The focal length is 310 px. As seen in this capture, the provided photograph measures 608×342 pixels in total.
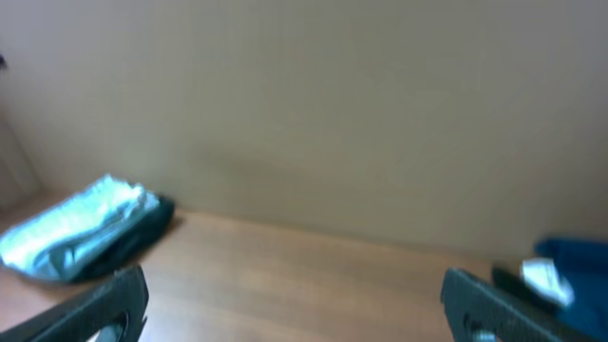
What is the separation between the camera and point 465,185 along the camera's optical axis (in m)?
0.533

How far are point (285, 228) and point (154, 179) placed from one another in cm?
35.1

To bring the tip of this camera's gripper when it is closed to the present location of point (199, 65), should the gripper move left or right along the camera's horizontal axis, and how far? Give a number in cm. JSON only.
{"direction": "left", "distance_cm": 18.2}

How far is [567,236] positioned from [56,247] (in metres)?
0.909

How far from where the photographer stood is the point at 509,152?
48.1 centimetres

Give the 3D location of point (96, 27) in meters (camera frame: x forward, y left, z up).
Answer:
(0.574, 0.385, 0.269)

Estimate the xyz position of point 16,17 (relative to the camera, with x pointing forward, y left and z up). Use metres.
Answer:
(0.616, 0.572, 0.306)

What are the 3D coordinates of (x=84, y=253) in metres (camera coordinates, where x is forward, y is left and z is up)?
(0.575, 0.409, -0.157)

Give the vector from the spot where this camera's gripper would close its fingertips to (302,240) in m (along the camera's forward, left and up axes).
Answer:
(0.580, -0.003, -0.120)

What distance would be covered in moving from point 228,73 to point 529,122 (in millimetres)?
485

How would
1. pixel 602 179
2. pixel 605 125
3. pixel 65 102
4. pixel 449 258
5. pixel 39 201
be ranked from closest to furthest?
pixel 605 125, pixel 602 179, pixel 449 258, pixel 65 102, pixel 39 201

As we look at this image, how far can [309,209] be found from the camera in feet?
2.187

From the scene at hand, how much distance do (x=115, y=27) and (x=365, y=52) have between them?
458 millimetres

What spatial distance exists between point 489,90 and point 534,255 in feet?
1.122

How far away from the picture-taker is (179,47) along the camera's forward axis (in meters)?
0.546

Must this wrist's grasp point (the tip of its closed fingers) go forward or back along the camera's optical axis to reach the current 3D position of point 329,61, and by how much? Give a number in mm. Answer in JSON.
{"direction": "forward", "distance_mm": 389}

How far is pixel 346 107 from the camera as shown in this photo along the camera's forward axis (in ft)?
1.698

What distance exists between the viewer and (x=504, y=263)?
0.589 meters

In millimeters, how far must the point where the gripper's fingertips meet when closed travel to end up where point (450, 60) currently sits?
444

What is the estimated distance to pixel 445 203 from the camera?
56.3 cm

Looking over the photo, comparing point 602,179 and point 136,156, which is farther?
point 136,156

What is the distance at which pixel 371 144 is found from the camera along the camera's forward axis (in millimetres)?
541

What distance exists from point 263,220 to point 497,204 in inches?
18.79

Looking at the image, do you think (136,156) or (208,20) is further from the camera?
(136,156)

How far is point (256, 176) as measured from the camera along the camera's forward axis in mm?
659

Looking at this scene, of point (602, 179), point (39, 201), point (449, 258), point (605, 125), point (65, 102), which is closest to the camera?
point (605, 125)

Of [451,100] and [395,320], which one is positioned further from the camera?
[395,320]
